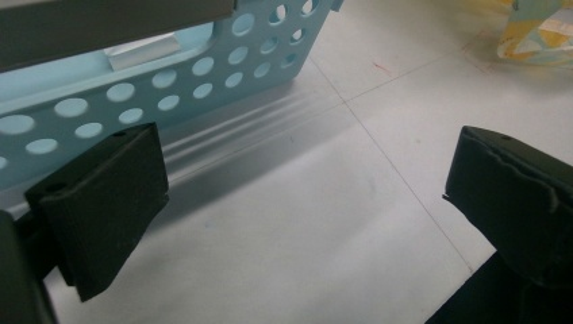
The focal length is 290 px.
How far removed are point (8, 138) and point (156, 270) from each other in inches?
2.53

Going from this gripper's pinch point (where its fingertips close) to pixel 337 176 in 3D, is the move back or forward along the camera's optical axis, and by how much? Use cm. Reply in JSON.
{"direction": "forward", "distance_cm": 3.9}

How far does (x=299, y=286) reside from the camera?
0.396 ft

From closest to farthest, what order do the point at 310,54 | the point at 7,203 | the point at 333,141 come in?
1. the point at 7,203
2. the point at 333,141
3. the point at 310,54

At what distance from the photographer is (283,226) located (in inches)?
5.12

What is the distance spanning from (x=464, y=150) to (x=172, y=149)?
11.4 cm

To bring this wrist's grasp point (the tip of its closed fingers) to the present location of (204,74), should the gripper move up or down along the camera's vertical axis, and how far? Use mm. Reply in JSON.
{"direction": "up", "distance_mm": 29}

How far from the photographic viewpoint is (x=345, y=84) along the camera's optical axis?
6.88 inches

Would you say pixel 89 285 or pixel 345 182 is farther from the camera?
pixel 345 182

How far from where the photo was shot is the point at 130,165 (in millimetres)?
72

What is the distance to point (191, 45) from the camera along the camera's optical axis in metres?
0.156

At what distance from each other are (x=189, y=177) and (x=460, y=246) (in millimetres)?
135

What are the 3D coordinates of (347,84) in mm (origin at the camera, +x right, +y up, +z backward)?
(37, 47, -175)

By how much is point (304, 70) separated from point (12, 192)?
0.145 m

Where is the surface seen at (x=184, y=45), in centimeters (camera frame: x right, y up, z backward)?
(-5.4, 6.2, -15.5)

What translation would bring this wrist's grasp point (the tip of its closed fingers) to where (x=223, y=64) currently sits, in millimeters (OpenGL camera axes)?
(-29, 34, -7)

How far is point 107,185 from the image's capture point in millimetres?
64

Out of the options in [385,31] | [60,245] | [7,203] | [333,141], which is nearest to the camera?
[60,245]

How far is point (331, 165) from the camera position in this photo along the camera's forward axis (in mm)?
149

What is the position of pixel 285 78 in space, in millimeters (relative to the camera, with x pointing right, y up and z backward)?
(0, 45, -160)

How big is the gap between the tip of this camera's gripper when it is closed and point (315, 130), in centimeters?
5.1

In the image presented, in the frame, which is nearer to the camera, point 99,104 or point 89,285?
point 89,285

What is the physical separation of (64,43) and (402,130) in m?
0.157

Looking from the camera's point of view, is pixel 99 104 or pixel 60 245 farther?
pixel 99 104

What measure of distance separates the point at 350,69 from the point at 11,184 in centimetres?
17.3

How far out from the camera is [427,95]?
18.7 centimetres

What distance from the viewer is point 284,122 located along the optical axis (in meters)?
0.154
